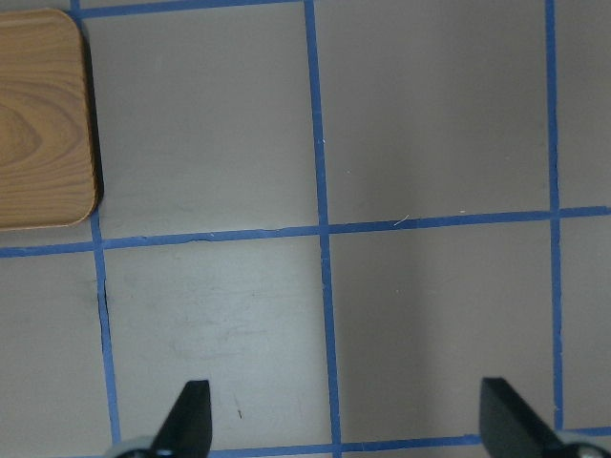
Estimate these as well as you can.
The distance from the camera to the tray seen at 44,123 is 460 mm.
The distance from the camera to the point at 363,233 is 466 mm.
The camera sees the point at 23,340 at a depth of 480 mm.
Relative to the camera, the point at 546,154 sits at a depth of 456 mm.
